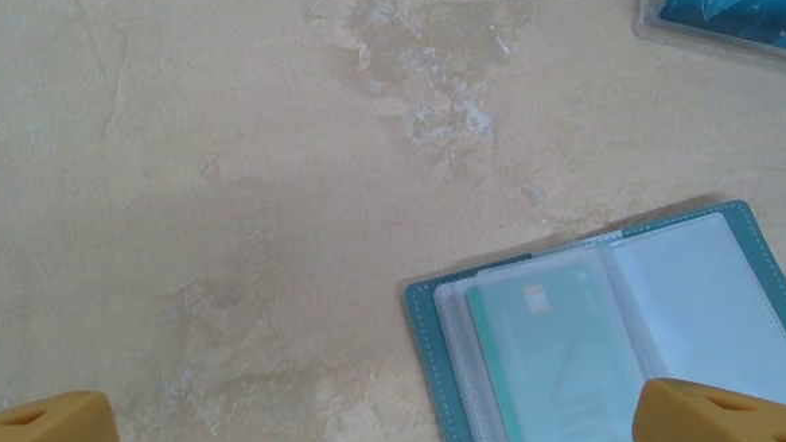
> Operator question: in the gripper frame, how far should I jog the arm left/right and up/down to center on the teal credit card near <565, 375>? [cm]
7.7 cm to the right, 7.3 cm down.
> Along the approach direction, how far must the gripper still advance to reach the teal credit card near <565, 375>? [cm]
8.8 cm.
